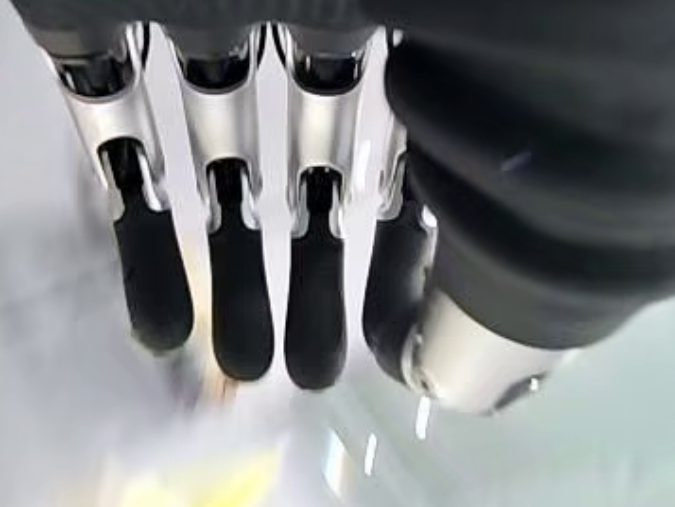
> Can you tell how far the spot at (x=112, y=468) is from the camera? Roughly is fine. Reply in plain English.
I'd say 21 inches.
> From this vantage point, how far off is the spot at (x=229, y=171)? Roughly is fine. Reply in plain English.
5 inches, roughly.
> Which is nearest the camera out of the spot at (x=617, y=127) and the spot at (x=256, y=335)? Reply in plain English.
the spot at (x=617, y=127)
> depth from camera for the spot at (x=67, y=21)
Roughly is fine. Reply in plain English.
Around 3 inches.
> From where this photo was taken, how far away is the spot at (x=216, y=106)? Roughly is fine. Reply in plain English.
Close to 5 inches.
